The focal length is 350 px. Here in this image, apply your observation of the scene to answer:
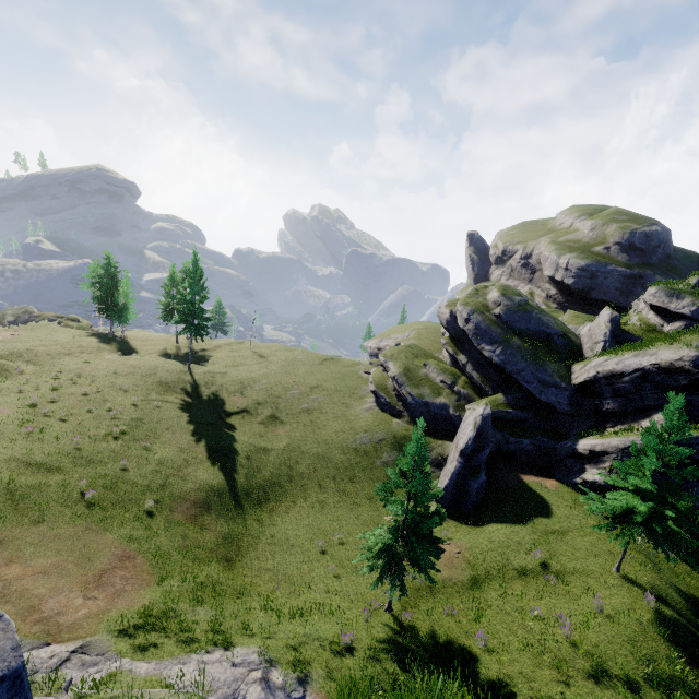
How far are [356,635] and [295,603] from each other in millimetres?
4875

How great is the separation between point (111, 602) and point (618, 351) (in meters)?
33.9

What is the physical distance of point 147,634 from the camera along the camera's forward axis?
1336cm

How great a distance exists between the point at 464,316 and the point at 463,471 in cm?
1600

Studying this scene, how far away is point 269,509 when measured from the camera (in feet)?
91.9

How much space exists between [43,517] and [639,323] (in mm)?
45976

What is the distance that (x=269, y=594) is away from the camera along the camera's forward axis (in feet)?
66.7

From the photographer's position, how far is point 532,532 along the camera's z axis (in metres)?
23.8

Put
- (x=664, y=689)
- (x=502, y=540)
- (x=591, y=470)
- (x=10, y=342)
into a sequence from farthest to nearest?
(x=10, y=342) → (x=591, y=470) → (x=502, y=540) → (x=664, y=689)

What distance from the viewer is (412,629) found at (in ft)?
58.1

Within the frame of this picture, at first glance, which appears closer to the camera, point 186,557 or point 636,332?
point 186,557

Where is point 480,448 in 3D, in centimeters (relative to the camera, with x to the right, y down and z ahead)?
(1096, 830, 2934)

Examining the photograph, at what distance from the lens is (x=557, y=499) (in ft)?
86.2

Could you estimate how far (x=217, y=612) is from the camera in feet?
55.3

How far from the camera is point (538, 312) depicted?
34.4 m

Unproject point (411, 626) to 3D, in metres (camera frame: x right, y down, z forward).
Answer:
(3.01, 13.50, 17.05)

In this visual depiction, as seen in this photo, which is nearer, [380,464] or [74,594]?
[74,594]

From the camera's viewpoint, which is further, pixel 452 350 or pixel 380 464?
pixel 452 350

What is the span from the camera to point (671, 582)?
19.3m

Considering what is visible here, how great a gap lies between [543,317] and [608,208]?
40.5 m

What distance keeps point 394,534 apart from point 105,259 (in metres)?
62.9

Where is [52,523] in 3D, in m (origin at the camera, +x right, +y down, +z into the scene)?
(-15.48, 9.10, 18.25)

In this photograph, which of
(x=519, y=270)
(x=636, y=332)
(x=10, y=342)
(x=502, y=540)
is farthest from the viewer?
(x=519, y=270)
